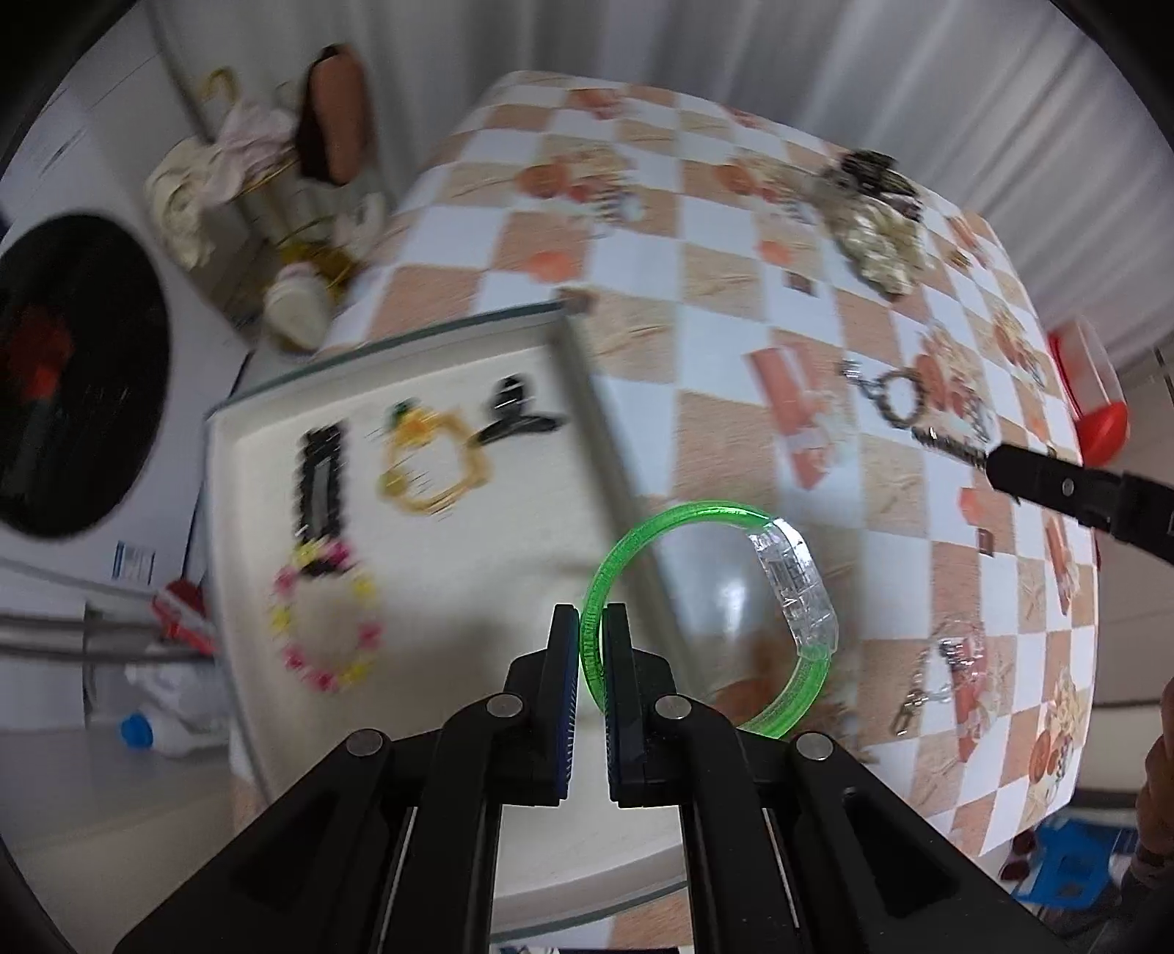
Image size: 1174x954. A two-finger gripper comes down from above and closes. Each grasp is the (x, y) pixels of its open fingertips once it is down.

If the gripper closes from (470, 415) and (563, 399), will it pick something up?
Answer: Yes

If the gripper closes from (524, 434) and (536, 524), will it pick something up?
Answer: No

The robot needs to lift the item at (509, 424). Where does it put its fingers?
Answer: [[495, 370], [531, 463]]

